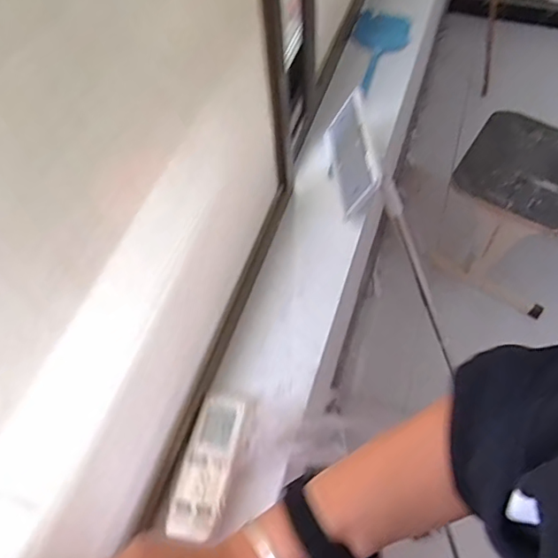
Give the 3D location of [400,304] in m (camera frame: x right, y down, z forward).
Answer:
(0.379, 0.080, 1.692)

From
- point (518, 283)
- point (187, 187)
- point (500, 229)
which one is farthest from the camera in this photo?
point (518, 283)

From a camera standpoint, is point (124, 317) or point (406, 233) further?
point (406, 233)

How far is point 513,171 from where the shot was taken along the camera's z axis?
55.66 inches

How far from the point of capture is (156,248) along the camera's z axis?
0.82 m

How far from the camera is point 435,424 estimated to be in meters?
0.37

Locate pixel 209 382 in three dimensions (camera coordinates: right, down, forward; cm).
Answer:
(-8.0, 11.9, 63.5)

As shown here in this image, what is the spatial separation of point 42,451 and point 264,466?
251 mm

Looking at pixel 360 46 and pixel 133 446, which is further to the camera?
pixel 360 46

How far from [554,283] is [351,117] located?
1.04 m

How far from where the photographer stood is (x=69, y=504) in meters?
0.53

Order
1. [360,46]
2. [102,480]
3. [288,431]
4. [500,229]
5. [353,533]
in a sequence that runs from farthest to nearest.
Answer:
1. [500,229]
2. [360,46]
3. [288,431]
4. [102,480]
5. [353,533]

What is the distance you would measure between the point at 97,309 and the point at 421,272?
542 mm

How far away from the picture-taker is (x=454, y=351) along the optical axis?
1105 mm

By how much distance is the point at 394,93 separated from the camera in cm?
98.3

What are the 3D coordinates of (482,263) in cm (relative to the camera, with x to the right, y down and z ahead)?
(58.3, -4.3, 153.8)

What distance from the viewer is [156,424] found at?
1.942ft

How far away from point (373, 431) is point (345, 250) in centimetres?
78.1

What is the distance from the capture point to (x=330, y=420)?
137.8 centimetres

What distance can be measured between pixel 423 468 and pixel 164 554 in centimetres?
17.8

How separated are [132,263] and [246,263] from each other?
0.20 metres

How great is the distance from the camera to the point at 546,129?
4.742 feet
